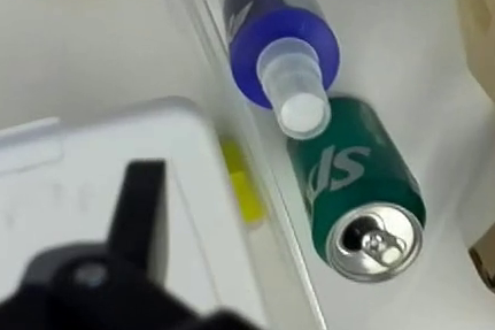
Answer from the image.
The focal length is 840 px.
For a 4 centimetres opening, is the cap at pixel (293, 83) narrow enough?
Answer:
yes
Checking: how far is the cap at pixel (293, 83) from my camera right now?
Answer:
I'd estimate 34.7 centimetres.
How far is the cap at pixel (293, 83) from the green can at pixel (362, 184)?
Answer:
Approximately 13.0 centimetres.
